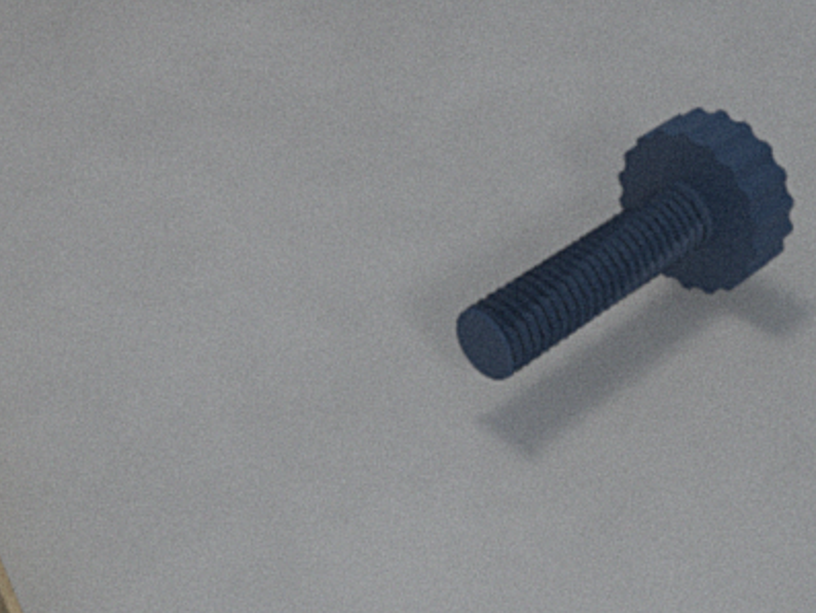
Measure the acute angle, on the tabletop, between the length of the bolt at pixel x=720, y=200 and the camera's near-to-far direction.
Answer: 51 deg
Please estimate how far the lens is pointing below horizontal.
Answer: 39 deg
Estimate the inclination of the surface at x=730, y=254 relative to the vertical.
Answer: 0 deg
